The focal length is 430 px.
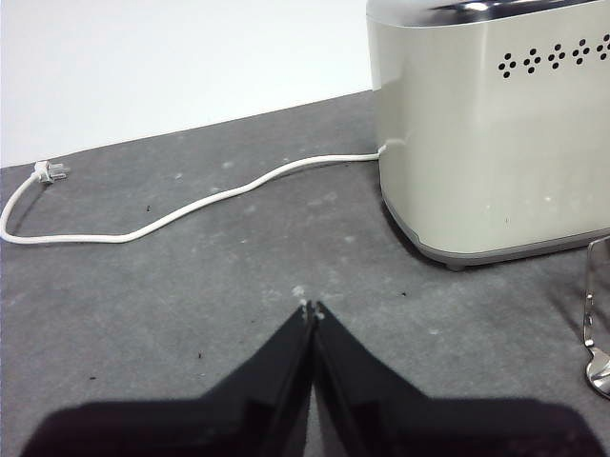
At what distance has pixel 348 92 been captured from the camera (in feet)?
2.463

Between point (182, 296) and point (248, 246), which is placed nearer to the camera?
point (182, 296)

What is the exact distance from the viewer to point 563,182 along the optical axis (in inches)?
10.54

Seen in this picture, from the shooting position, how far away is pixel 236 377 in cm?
8.7

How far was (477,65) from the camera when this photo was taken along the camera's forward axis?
0.747 ft

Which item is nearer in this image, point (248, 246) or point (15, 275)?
point (248, 246)

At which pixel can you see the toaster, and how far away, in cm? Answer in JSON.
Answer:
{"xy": [496, 133], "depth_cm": 24.7}

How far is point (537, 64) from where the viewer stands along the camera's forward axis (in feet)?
0.744

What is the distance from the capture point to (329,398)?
9.5 cm

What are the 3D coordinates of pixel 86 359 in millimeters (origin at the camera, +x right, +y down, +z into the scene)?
(-158, 91, 304)

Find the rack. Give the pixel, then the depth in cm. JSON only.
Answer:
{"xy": [596, 325], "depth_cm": 25.8}

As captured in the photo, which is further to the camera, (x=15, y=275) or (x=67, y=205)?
(x=67, y=205)

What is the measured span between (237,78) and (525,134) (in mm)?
555

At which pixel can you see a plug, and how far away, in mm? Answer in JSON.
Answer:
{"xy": [48, 171], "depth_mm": 622}

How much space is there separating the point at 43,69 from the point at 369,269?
2.015 ft

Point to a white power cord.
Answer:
(182, 210)

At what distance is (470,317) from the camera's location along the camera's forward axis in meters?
0.278

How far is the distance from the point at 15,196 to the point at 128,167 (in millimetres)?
144

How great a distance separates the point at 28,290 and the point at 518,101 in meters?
0.420

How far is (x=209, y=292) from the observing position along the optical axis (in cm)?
34.5

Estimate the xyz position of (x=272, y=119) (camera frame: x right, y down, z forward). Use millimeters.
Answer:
(-65, -179, 704)
